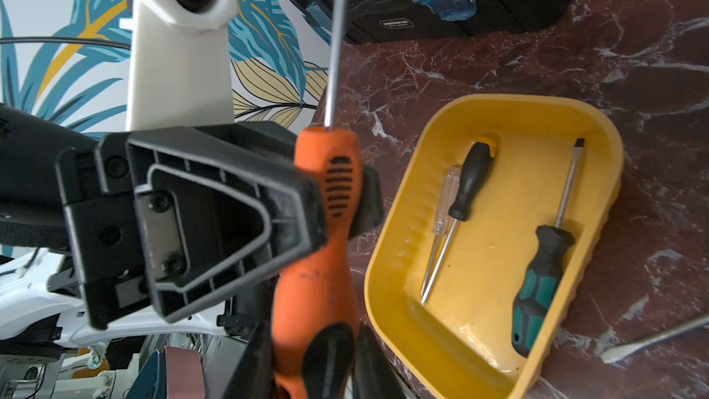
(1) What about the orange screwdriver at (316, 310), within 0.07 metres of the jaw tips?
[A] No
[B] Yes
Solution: B
